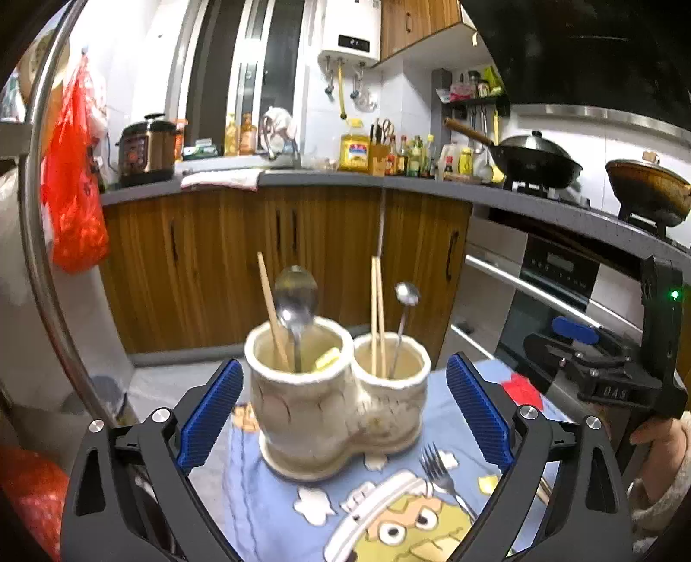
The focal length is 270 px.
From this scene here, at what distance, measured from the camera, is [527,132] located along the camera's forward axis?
85.5cm

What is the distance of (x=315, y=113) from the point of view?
4.334 feet

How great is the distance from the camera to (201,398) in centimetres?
7.9

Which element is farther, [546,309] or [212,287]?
[212,287]

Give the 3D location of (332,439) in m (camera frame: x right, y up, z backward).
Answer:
(-0.011, -0.128, -0.195)

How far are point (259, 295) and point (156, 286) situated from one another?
1.441 ft

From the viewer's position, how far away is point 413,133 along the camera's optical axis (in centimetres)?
130.8

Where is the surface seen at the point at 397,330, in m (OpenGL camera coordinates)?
(0.219, -0.192, -1.105)

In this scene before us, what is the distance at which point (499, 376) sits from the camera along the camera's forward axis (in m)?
0.37

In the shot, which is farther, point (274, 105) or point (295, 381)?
point (274, 105)

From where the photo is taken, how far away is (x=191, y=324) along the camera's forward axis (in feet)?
3.19

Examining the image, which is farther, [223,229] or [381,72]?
[381,72]

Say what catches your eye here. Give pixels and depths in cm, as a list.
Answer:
- spoon (296, 303): 21.8 cm
- fork (439, 469): 23.4 cm

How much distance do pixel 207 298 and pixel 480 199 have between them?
1.00 m

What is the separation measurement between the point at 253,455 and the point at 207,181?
0.84m

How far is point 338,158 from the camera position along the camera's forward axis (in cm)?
141.3

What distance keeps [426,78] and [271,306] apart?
1688 mm

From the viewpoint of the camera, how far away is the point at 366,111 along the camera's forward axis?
139.6 centimetres
